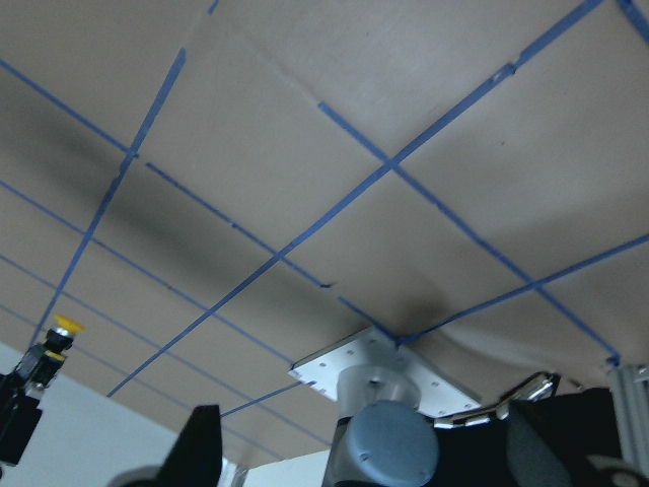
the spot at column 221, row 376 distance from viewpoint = 103.1cm
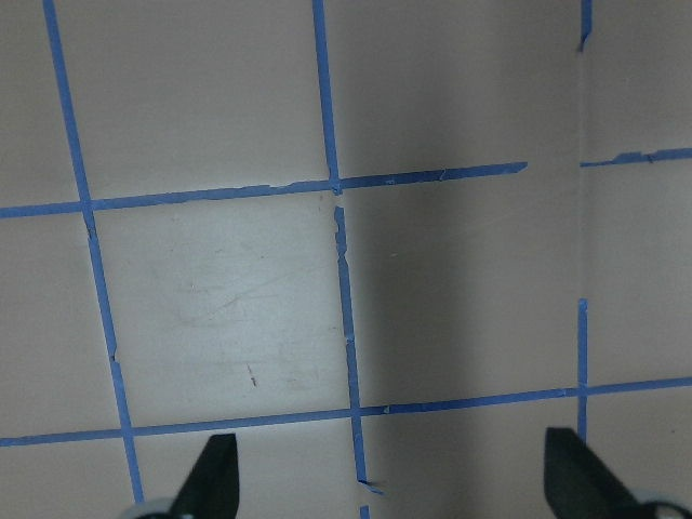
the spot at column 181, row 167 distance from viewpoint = 47.7cm
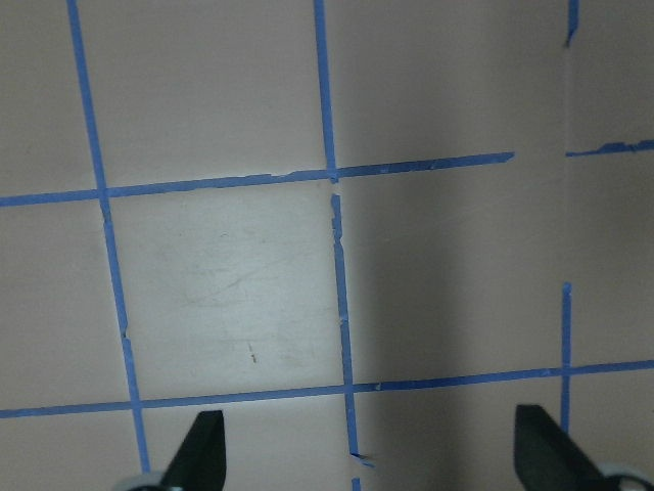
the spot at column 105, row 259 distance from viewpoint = 51.2cm
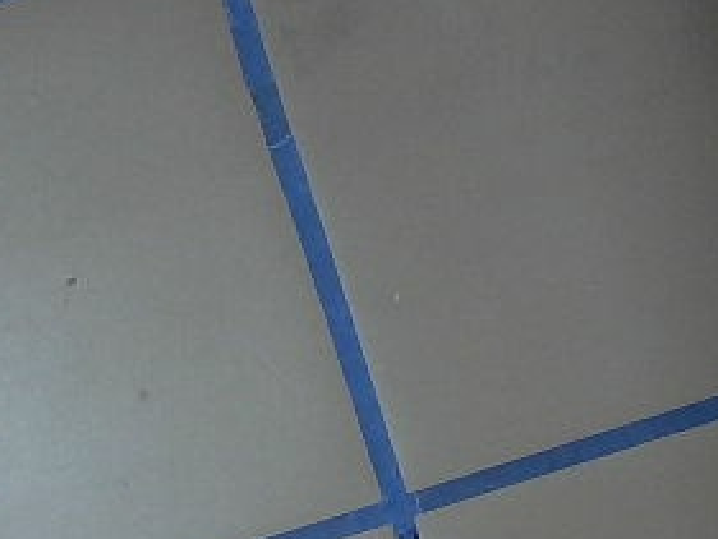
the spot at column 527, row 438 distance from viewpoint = 48.0cm
